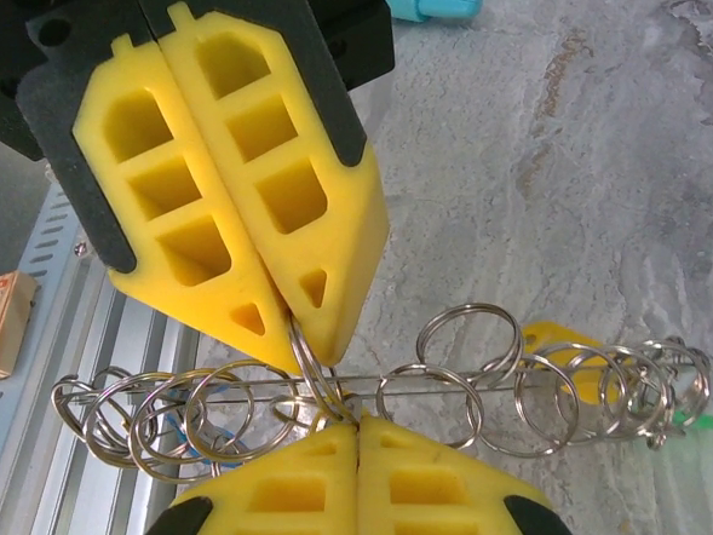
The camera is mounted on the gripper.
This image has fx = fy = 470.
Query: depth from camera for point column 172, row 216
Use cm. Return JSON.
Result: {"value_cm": 8.0}
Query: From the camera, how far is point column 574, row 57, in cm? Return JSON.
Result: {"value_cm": 26.3}
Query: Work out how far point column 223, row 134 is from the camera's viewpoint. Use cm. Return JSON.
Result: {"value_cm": 8.0}
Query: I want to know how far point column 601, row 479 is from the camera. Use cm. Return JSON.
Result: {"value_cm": 16.1}
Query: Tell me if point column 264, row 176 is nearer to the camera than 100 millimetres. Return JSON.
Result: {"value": true}
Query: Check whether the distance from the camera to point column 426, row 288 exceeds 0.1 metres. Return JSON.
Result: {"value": true}
